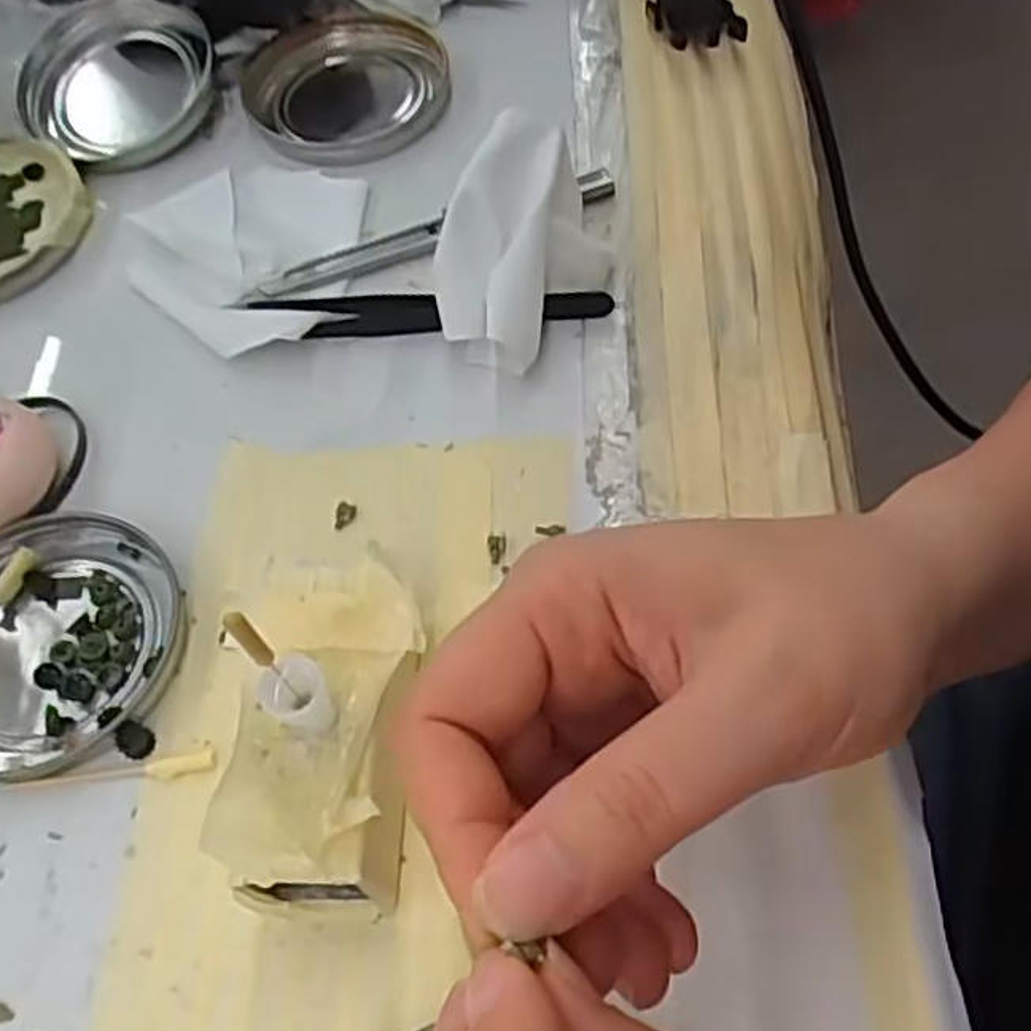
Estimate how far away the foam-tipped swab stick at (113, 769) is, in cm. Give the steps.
Endpoints: (9, 786), (217, 763)
Actual size ≈ 5.5 cm
Size in the image = √((217 - 9)² + (786 - 763)²) = 209 px
Focal length ≈ 960 px
Depth = focal length · actual size / size in the image = 960 · 5.5 / 209 = 25.3 cm
